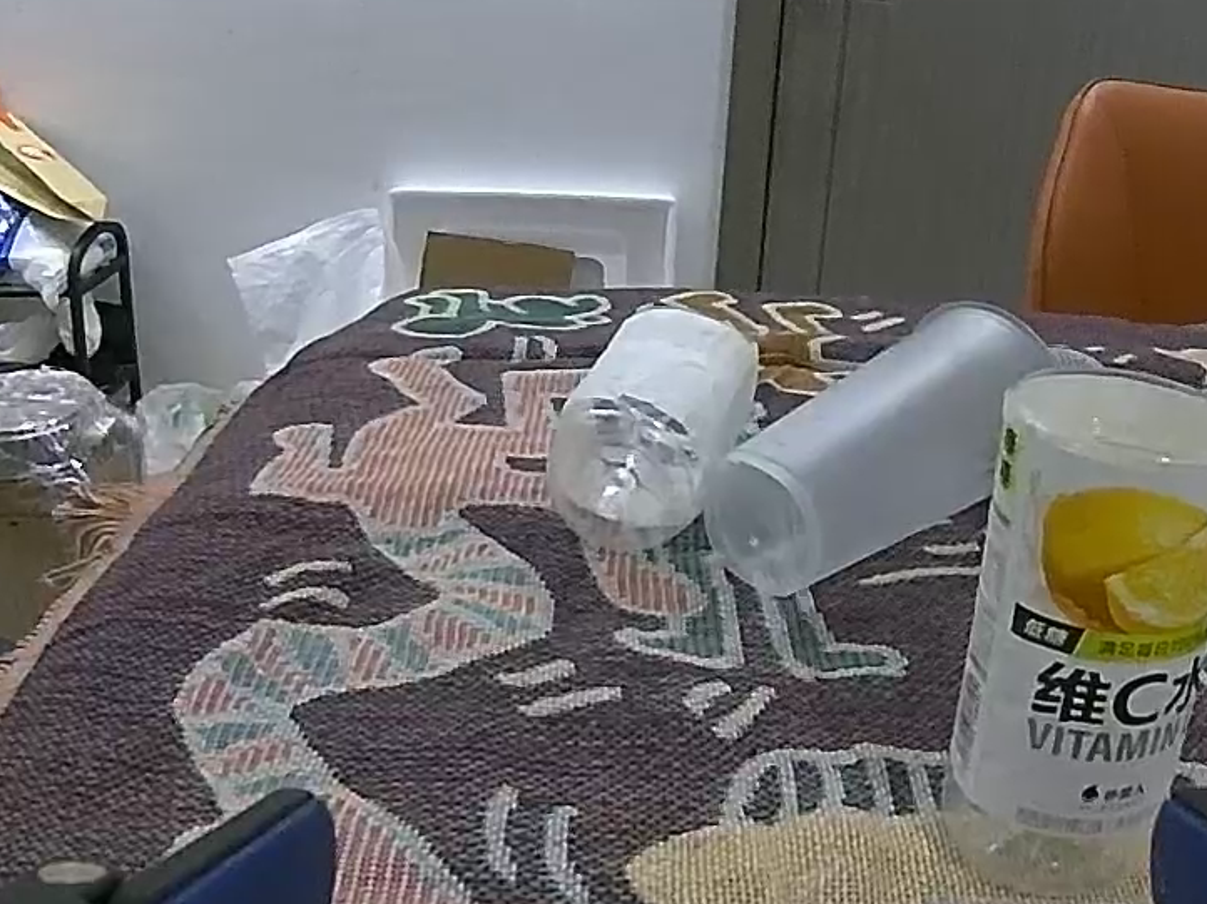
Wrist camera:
Comparing the lemon-label bottle at (1117,483) with the patterned cloth at (654,876), the nearer to the camera is the lemon-label bottle.
The true width of the lemon-label bottle at (1117,483) is 5.6 cm.
The cup at (886,453) is roughly 6.8 cm across.
The camera's distance to the cup at (886,453) comes out to 45.9 cm.
The distance from the cup at (886,453) to the patterned cloth at (654,876) is 20.3 cm.
